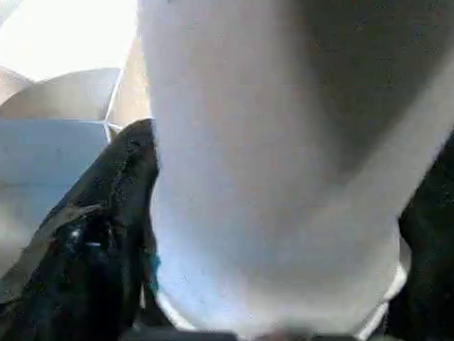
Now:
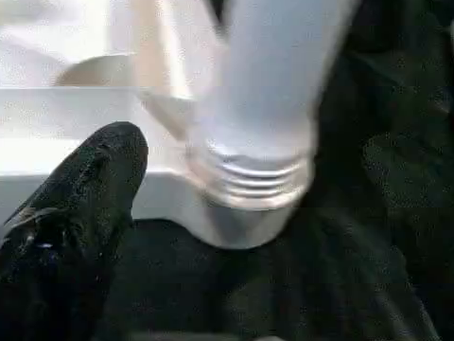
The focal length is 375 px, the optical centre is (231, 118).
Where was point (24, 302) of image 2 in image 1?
on the gripper
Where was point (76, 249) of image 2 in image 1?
on the gripper
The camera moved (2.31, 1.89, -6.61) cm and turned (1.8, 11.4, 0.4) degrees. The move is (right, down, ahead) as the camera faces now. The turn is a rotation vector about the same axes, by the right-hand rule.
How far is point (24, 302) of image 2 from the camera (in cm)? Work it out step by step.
Same point in image 1: it moves with the camera, so can't triangulate
Depth by eye ≈ 5.6 cm
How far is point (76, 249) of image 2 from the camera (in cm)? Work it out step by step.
Same point in image 1: it moves with the camera, so can't triangulate
Depth by eye ≈ 6.6 cm
